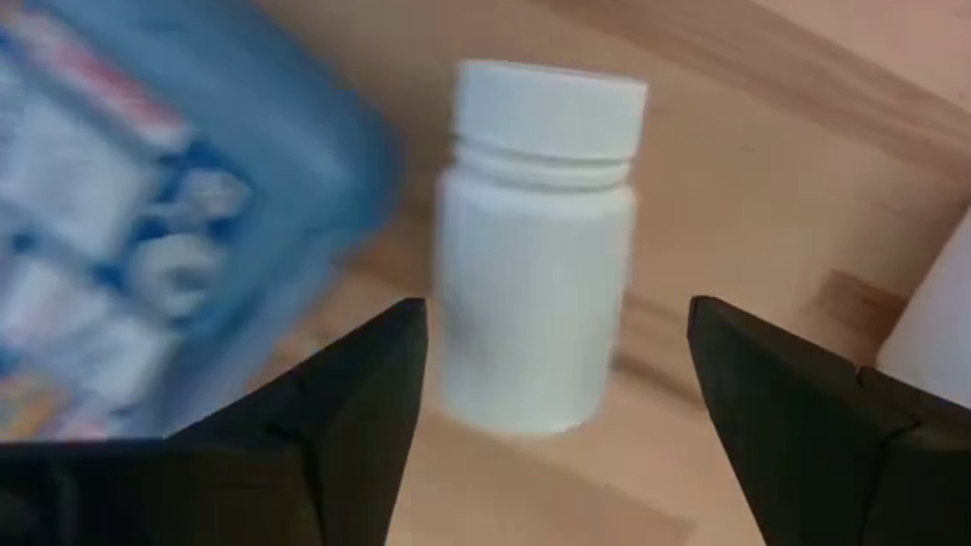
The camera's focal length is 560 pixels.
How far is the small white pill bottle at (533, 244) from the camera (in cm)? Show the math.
Actual size ≈ 7.1 cm
Edge pixels: (516, 434), (549, 67)
Size in the image = √((549 − 516)² + (434 − 67)²) = 368 px
Distance from the camera = focal length × actual size ÷ size in the image = 560 × 7.1 ÷ 368 = 10.8 cm
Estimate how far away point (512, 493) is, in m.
0.170
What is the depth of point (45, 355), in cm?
11.3
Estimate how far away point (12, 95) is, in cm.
9.6
